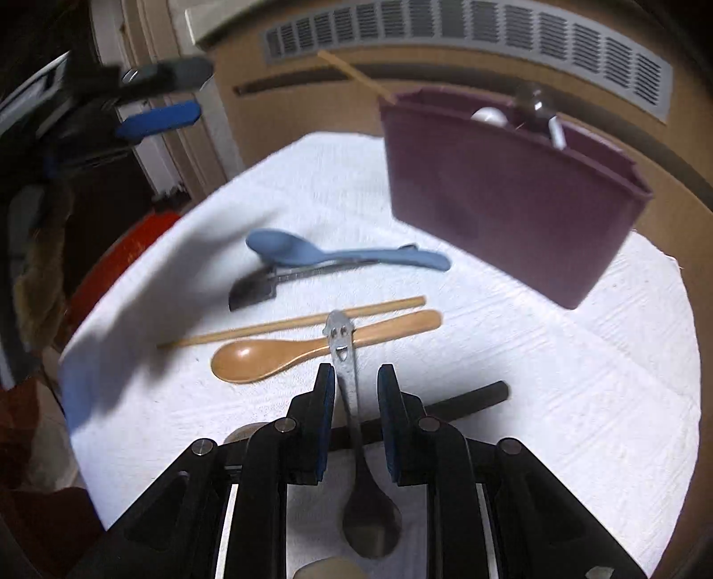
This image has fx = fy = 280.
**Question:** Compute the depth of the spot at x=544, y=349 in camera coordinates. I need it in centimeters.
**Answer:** 14

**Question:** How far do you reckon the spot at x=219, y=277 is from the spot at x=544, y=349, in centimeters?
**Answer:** 25

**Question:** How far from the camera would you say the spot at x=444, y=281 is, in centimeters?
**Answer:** 18

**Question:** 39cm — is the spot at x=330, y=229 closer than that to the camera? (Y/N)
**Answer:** Y

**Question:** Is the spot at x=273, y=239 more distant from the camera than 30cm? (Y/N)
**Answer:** N

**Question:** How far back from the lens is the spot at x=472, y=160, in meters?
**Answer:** 0.14

